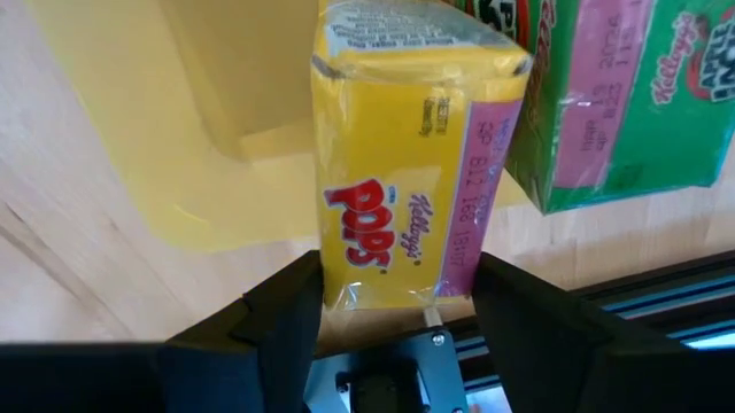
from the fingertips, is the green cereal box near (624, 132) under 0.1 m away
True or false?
true
